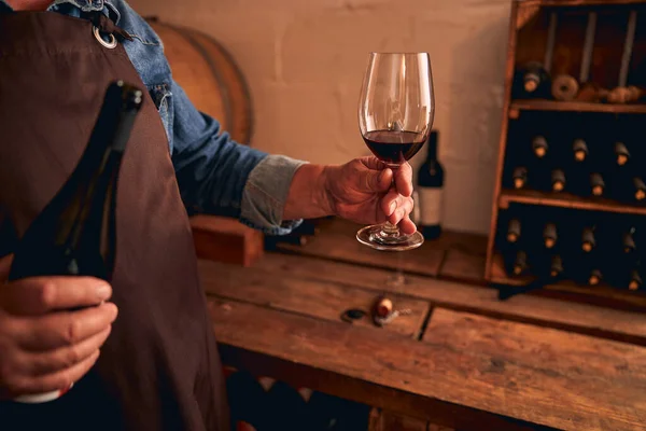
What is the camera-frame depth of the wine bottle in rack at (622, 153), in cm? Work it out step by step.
Opposite edges: (618, 141), (623, 165)
Actual span across the line of sight ≈ 6.4 cm
Apparent span = √((623 - 618)² + (165 - 141)²) = 25 px
Focal length ≈ 470 px
Depth = focal length × actual span / apparent span = 470 × 6.4 / 25 = 120.3 cm
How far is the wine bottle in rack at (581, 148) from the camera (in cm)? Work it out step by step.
Opposite edges: (578, 138), (582, 161)
Actual span across the line of sight ≈ 6.3 cm
Apparent span = √((582 - 578)² + (161 - 138)²) = 23 px
Depth = focal length × actual span / apparent span = 470 × 6.3 / 23 = 128.7 cm
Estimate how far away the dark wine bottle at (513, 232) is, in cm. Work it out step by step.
Opposite edges: (516, 218), (511, 242)
Actual span across the line of sight ≈ 7.2 cm
Apparent span = √((516 - 511)² + (242 - 218)²) = 25 px
Depth = focal length × actual span / apparent span = 470 × 7.2 / 25 = 135.4 cm
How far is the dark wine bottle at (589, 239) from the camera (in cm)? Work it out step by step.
Opposite edges: (588, 226), (588, 252)
Actual span across the line of sight ≈ 7.1 cm
Apparent span = 252 - 226 = 26 px
Depth = focal length × actual span / apparent span = 470 × 7.1 / 26 = 128.3 cm
